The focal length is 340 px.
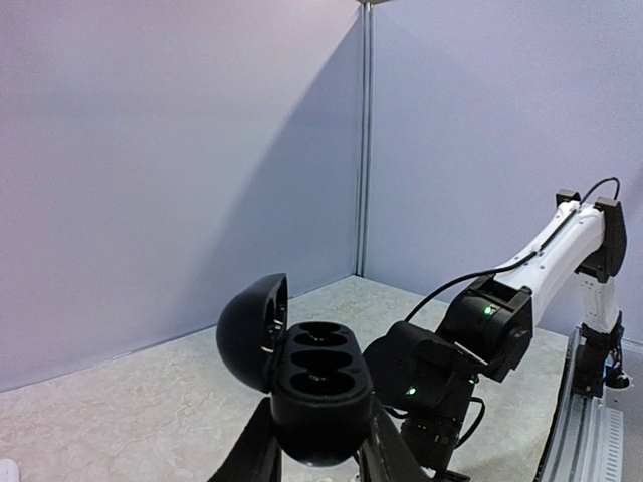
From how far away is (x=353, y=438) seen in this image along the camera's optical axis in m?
0.068

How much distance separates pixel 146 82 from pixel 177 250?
35.4 centimetres

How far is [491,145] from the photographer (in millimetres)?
815

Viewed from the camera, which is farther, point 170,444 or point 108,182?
point 108,182

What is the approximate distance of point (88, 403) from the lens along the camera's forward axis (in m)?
0.442

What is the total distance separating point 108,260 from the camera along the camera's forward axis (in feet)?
1.882

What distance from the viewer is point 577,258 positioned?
311mm

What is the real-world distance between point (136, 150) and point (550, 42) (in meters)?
0.996

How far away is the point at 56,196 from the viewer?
0.482m

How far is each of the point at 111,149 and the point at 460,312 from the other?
2.041ft

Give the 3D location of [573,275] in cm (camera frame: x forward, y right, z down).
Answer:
(70.5, 65.1, 10.0)

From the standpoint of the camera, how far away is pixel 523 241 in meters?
0.796

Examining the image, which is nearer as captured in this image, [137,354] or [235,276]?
[137,354]

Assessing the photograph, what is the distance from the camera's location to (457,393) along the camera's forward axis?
26.9cm

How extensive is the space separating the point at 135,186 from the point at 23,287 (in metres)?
0.294

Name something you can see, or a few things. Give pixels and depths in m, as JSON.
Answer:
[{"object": "open charging case", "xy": [319, 386], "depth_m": 0.076}]

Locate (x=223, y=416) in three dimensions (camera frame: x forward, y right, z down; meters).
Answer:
(0.472, -0.149, 0.282)

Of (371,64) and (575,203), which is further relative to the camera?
(371,64)
